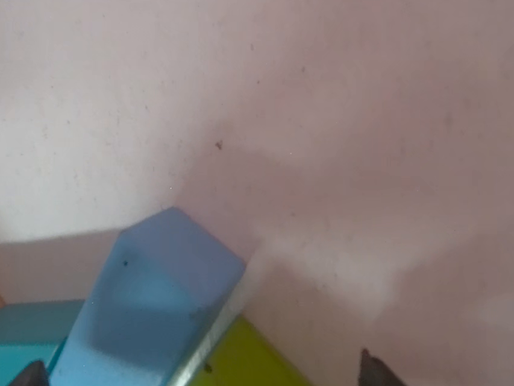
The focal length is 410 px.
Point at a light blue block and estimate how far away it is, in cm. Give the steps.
Position in the image: (169, 278)
Opposite edges: (85, 301), (181, 365)
Apparent span = sqrt((181 - 85)^2 + (365 - 301)^2) = 115 px
True span ≈ 2.9 cm
Depth = focal length * true span / apparent span = 410 * 2.9 / 115 = 10.3 cm
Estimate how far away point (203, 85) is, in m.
0.119
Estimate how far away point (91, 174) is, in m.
0.136
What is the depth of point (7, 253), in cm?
15.6
